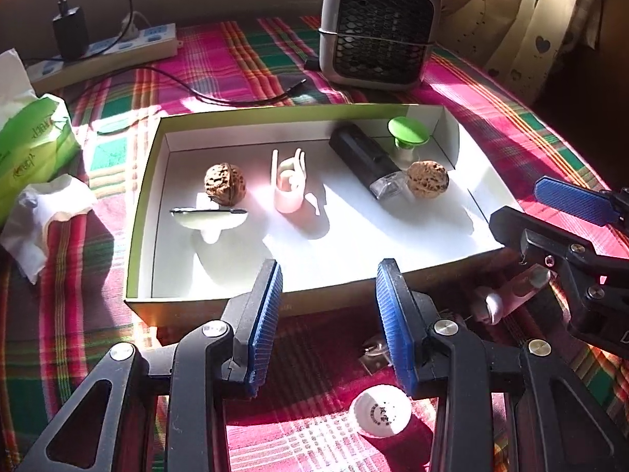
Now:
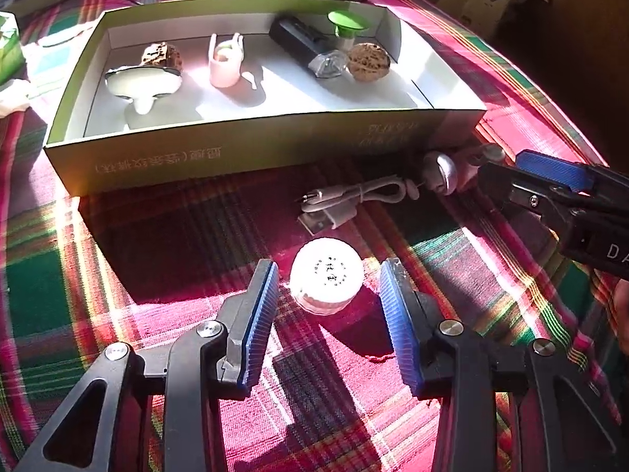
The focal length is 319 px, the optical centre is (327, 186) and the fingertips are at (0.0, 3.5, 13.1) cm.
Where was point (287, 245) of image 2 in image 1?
[349, 379]
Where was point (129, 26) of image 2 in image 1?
[187, 132]
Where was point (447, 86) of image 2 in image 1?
[502, 205]
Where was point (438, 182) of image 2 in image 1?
[485, 316]
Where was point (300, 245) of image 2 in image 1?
[360, 382]
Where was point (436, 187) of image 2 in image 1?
[483, 319]
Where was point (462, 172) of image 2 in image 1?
[508, 303]
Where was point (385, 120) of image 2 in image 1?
[440, 270]
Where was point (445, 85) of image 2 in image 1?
[500, 203]
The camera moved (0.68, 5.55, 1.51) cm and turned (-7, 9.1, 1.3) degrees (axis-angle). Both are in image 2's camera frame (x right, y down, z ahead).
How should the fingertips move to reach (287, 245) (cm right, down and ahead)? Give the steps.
In image 1: (349, 379)
Lens distortion: too large to triangulate
Depth by eye ≈ 13.8 cm
Right of the camera = (x − centre x) × depth / focal length = (287 − 327) × 13.8 / 319 = -1.7 cm
Down from the camera = (y − centre y) × depth / focal length = (245 − 186) × 13.8 / 319 = 2.6 cm
Offset = (right, down, depth) − fingertips = (-1.7, 2.6, 13.8) − (0.0, 3.5, 13.1) = (-1.7, -0.9, 0.7) cm
Between the fingers? maybe
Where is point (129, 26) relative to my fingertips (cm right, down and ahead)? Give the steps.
In image 1: (187, 132)
Lens distortion: too large to triangulate
Depth by eye ≈ 18.3 cm
Right of the camera ≈ -14.8 cm
Down from the camera ≈ -12.0 cm
Offset = (right, down, depth) − fingertips = (-14.8, -12.0, 18.3) − (0.0, 3.5, 13.1) = (-14.8, -15.5, 5.2) cm
Between the fingers? no
